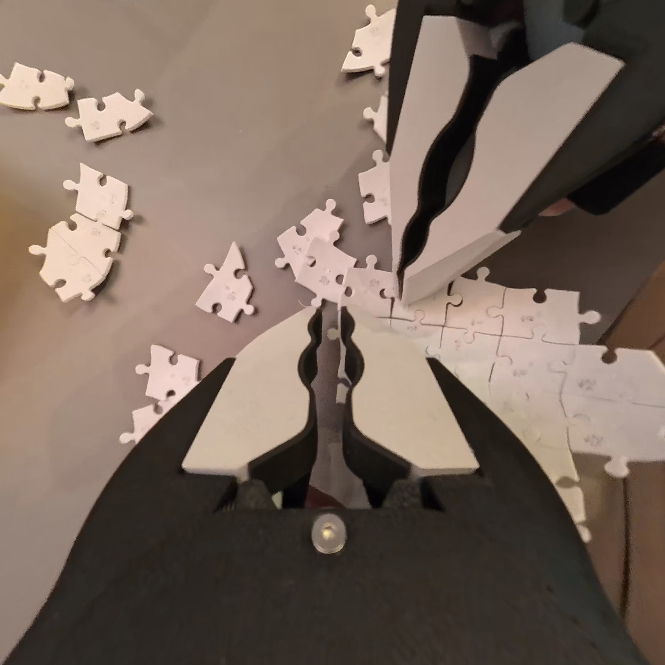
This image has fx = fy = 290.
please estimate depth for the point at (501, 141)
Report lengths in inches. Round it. 3in.
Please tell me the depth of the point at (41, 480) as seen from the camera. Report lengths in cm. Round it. 16cm.
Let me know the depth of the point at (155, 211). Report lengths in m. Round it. 0.16m.
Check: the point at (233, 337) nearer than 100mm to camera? No.
